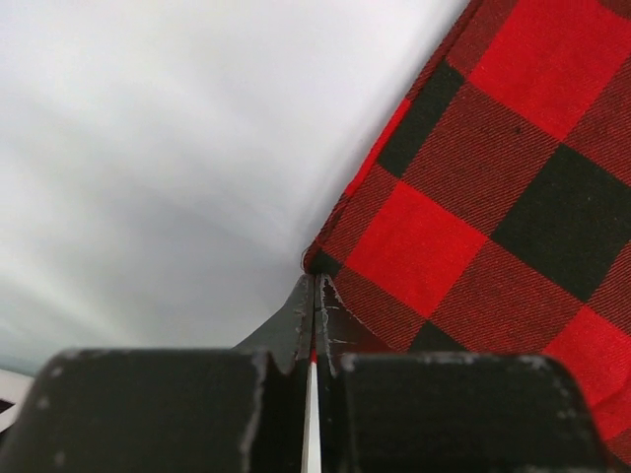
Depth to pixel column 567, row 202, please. 12.7 centimetres
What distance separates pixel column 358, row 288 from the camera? 14.3 centimetres
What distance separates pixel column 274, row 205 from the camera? 14.9 centimetres
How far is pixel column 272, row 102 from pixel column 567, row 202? 10.8 centimetres
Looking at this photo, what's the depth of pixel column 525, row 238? 13.1 centimetres
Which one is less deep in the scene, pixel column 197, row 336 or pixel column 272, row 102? Pixel column 272, row 102
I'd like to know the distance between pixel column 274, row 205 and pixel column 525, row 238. 9.1 centimetres
